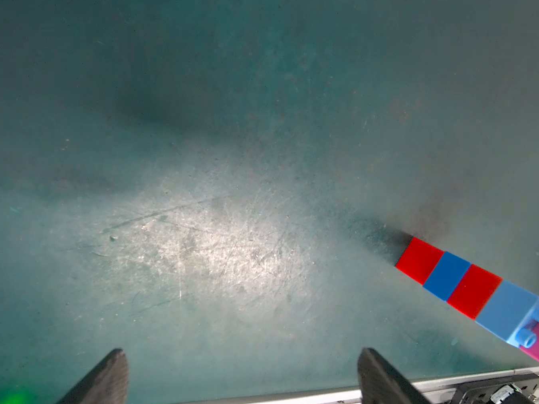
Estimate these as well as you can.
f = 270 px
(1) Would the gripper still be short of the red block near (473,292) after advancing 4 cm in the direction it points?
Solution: Yes
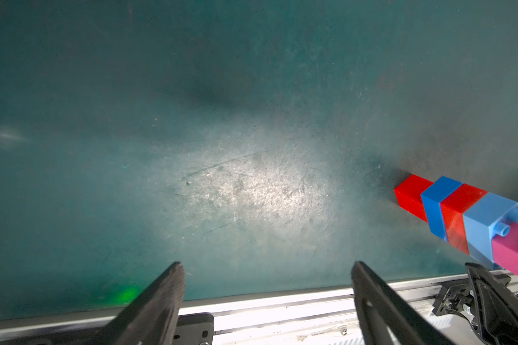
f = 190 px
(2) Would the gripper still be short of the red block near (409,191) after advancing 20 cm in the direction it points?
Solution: No
